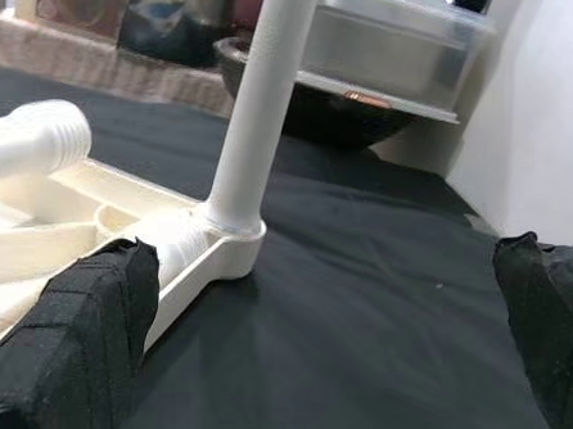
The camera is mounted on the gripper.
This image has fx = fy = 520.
In camera coordinates, pixel (122, 361) has a depth of 9 cm.
Seen from the camera, pixel (510, 40) lies at a depth of 73 cm.
How much farther pixel (77, 7) is than pixel (266, 380) from the camera: 73 cm.
Pixel (436, 333) sits 39 cm from the camera.
